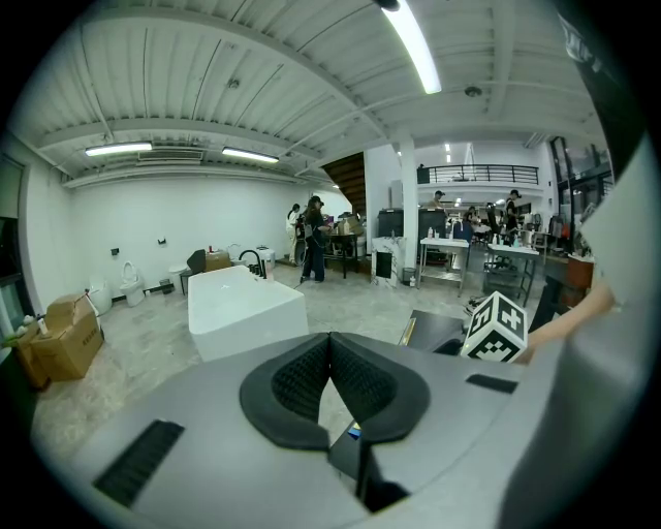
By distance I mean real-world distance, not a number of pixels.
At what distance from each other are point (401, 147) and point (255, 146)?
2859mm

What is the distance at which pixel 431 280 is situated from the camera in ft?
8.449

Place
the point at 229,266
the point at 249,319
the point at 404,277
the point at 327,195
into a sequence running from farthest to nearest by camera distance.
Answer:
the point at 327,195 → the point at 229,266 → the point at 404,277 → the point at 249,319

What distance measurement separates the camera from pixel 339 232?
3.388m

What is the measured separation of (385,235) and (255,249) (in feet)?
10.923

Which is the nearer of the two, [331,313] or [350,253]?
[331,313]

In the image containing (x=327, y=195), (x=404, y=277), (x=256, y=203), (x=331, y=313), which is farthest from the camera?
(x=327, y=195)

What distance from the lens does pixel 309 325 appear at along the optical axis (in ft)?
5.354

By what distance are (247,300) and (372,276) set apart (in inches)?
84.10

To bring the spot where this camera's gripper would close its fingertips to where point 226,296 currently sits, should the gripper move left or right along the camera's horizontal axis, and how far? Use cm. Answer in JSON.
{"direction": "left", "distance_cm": 79.7}

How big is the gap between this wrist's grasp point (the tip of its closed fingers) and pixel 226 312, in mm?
995

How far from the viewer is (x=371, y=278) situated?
269.8cm

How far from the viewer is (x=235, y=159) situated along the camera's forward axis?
3.078m

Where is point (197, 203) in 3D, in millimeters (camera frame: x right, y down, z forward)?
(-2944, -1279, 2819)

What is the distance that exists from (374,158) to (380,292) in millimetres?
2917

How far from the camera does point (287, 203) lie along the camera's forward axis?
460.4 centimetres

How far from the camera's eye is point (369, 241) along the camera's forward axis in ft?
10.829

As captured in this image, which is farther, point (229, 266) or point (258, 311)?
point (229, 266)

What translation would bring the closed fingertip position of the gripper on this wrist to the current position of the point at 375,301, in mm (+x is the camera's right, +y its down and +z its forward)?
(659, 533, 1972)

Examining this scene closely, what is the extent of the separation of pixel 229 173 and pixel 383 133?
3317mm

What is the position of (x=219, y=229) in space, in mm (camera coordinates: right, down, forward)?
(-2607, -710, 3292)

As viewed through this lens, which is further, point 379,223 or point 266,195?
point 266,195

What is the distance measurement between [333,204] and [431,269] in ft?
13.667

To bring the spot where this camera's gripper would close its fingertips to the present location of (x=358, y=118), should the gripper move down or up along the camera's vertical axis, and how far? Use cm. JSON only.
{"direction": "up", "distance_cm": 242.1}

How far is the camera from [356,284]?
8.835ft

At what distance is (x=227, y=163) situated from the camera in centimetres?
311.6

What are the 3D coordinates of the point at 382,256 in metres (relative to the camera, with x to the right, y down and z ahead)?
(0.906, -0.042, 2.480)
